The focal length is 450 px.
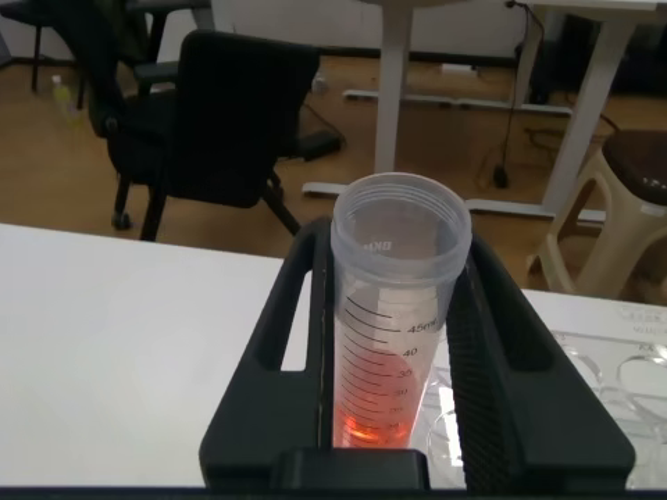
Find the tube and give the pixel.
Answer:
[391,320]

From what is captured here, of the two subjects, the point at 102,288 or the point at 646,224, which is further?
the point at 646,224

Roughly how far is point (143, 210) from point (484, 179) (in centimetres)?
128.3

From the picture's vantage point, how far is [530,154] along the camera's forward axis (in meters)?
1.923

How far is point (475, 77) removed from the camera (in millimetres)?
2644

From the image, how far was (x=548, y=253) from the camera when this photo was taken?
1.215 metres

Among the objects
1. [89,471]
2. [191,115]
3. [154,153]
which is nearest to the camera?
[89,471]

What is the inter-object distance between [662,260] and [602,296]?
0.416 metres

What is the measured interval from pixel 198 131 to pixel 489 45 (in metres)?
2.521

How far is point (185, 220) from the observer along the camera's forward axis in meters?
1.569

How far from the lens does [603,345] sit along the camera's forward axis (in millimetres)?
265

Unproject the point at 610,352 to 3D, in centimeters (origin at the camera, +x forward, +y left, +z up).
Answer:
(26.2, -16.7, -6.1)

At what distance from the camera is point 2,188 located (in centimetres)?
173.4

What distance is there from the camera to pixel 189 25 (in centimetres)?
176.1

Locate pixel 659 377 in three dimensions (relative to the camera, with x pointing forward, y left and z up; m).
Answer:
(0.248, -0.187, -0.073)

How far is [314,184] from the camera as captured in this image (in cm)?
169.5

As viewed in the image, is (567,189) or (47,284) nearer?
(47,284)

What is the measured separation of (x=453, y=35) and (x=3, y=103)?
99.66 inches
